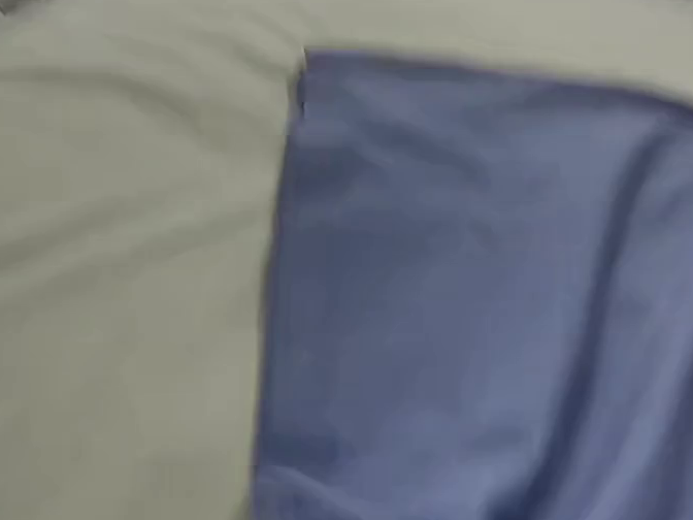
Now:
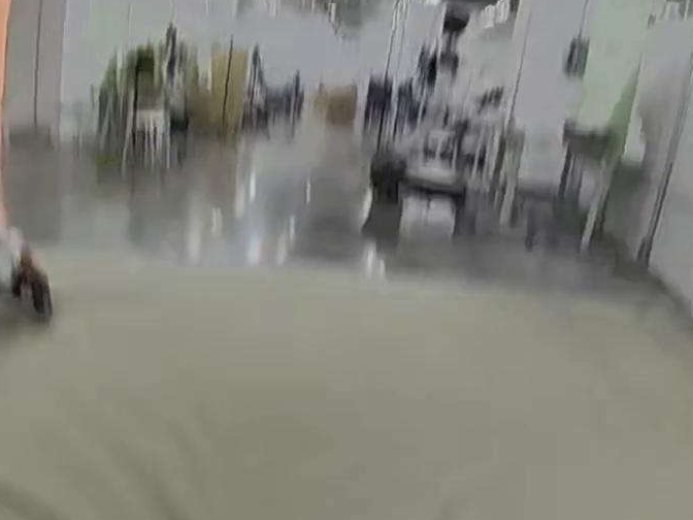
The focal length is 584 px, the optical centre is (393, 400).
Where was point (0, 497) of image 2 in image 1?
[54, 82]
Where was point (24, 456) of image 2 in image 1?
[80, 54]
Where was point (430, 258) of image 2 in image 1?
out of view
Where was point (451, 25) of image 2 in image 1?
out of view
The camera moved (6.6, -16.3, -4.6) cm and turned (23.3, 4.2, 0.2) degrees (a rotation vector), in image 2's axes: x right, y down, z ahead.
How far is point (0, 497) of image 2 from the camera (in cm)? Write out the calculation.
Match in image 1: (54, 82)
Lens distortion: too large to triangulate
Depth ~ 42.3 cm
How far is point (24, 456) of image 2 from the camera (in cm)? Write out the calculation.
Match in image 1: (80, 54)
Lens distortion: too large to triangulate
Depth ~ 47.8 cm
